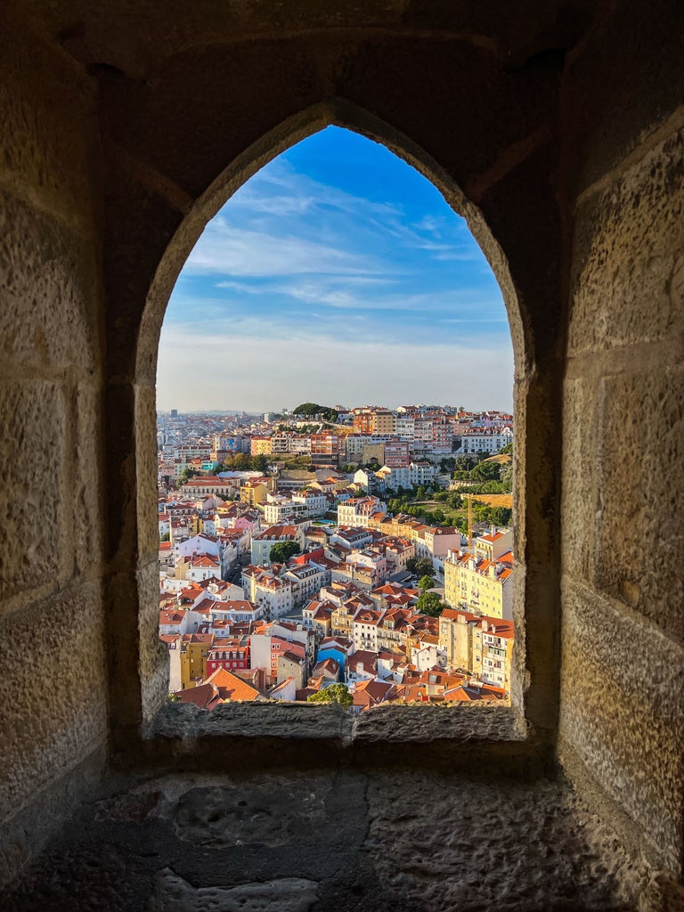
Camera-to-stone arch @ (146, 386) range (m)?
about 1.66 meters
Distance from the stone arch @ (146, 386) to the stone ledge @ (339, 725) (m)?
about 0.86 meters
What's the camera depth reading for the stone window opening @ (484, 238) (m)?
about 1.61 meters
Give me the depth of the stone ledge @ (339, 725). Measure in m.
about 1.66 meters
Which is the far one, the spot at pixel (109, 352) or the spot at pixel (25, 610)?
the spot at pixel (109, 352)
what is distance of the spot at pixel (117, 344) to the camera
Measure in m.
about 1.59 meters
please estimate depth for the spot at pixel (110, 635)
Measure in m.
about 1.62 meters
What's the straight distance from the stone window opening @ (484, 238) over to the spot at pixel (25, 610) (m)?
about 1.17 meters
